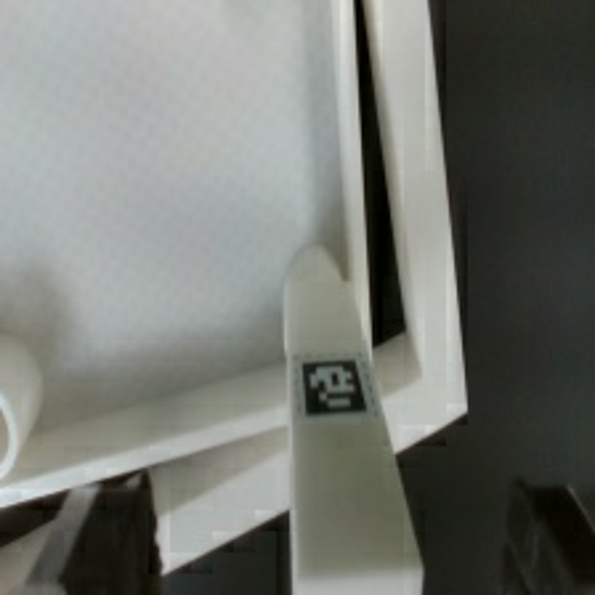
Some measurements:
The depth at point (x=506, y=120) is 8 inches.
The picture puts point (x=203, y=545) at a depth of 9 inches.
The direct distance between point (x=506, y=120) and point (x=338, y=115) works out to 3 inches.
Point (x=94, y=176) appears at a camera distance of 8 inches.
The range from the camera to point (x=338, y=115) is 8 inches.
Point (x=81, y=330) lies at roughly 9 inches from the camera.
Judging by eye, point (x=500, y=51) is 8 inches from the camera.
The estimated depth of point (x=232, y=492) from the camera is 9 inches.
